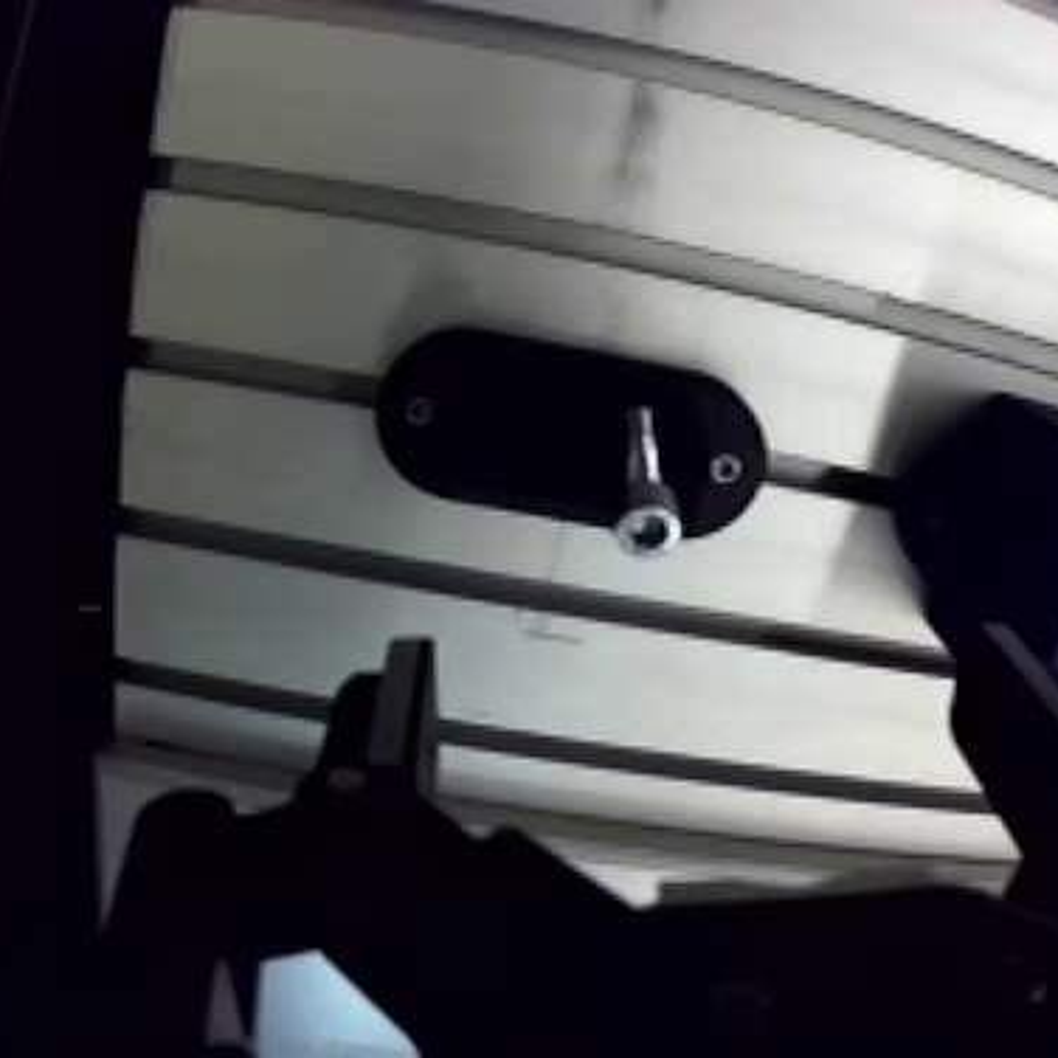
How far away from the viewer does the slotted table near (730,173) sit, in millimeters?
264mm.
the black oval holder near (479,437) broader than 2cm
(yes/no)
Yes.
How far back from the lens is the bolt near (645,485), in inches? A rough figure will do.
10in.
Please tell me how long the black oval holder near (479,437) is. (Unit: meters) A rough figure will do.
0.11m.
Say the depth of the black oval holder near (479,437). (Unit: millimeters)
276mm.
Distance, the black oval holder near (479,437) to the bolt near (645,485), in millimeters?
49mm.
